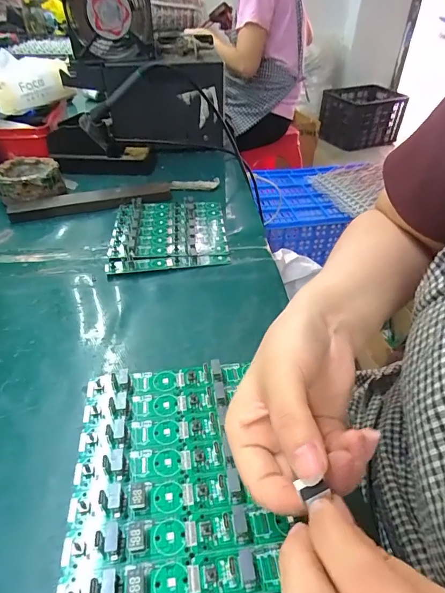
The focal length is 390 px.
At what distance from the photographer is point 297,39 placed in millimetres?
1418

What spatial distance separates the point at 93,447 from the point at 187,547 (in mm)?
87

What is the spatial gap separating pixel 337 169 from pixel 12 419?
1336mm

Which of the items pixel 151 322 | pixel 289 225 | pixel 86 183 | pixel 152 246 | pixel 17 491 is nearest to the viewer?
pixel 17 491

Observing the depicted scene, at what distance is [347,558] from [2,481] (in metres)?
0.233

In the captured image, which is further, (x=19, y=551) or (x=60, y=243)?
(x=60, y=243)

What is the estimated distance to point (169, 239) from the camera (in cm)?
47.4

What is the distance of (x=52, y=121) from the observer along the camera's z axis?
63.3cm

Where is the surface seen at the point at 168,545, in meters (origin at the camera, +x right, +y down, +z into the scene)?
(-0.030, 0.138, 0.219)

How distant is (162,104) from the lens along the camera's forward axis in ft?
2.076

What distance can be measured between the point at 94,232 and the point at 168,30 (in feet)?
7.838

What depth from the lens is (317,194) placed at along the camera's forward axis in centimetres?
129.2

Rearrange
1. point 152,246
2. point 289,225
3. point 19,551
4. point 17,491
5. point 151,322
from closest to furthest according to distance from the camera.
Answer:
point 19,551 → point 17,491 → point 151,322 → point 152,246 → point 289,225

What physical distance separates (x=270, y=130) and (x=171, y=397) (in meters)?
1.409

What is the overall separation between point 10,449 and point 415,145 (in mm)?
384

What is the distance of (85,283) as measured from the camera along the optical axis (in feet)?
1.363

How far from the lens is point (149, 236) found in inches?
18.92

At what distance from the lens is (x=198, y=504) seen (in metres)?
0.235

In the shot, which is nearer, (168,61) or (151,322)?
(151,322)

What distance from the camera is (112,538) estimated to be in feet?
0.693

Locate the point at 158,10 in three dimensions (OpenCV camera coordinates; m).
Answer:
(-0.369, -1.659, 2.287)

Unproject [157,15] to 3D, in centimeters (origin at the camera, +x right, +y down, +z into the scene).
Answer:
(-37.0, -160.6, 225.2)
